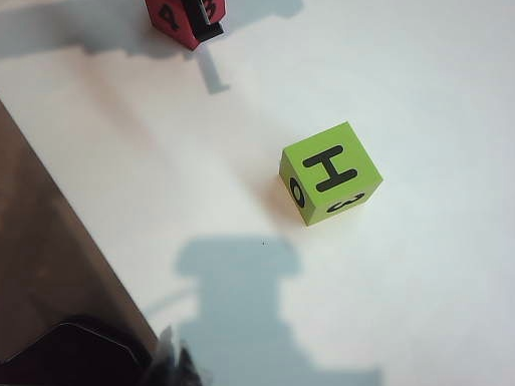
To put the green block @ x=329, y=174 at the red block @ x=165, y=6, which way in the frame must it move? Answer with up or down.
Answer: Up
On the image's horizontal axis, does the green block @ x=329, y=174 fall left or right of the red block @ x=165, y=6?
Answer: Right
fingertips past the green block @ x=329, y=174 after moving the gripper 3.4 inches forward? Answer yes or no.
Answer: No
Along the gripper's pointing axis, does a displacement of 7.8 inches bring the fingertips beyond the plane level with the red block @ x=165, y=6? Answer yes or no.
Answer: No
